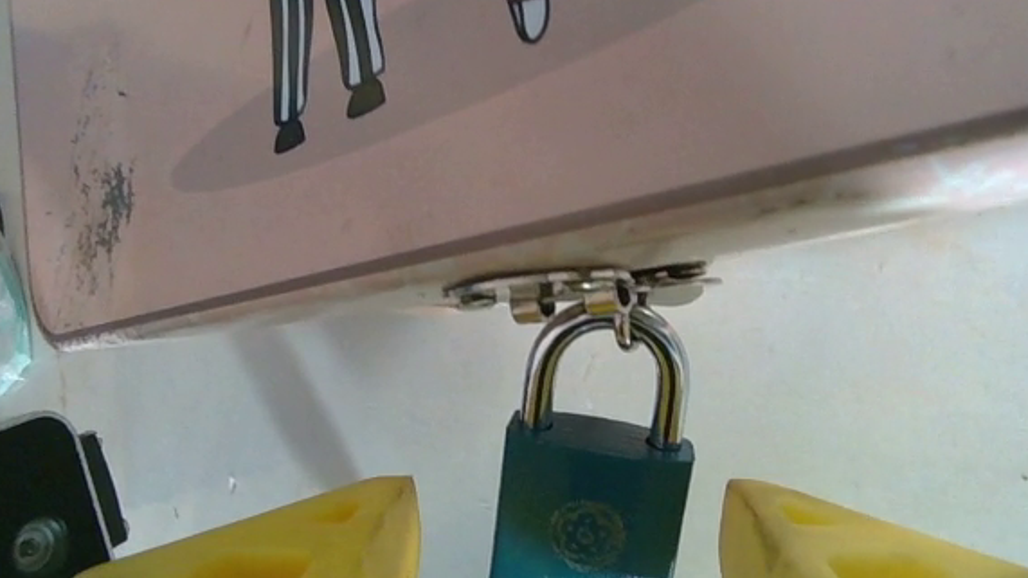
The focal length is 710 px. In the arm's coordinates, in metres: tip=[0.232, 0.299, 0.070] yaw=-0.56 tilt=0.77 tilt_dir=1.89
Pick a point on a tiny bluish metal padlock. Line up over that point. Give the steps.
Tiny bluish metal padlock: at (593, 487)
Spot straight below the gripper: (570, 514)
Offset right in the picture ≈ 0.007 m
Offset up in the picture ≈ 0.006 m
Picture right, in the arm's axes = (cos(yaw), sin(yaw)) = (cos(-0.56), sin(-0.56)) = (0.847, -0.531)
Picture up, in the arm's axes = (-sin(yaw), cos(yaw)) = (0.531, 0.847)
Move = offset right × picture right + offset up × picture up = 0.007 × (0.847, -0.531) + 0.006 × (0.531, 0.847) = (0.009, 0.001) m
Target = tip + move = (0.232, 0.299) + (0.009, 0.001) = (0.241, 0.300) m
Length of the move = √(0.009² + 0.001²) = 0.009 m
Already lined up (within 0.02 m)? 0.009 < 0.02, so yes
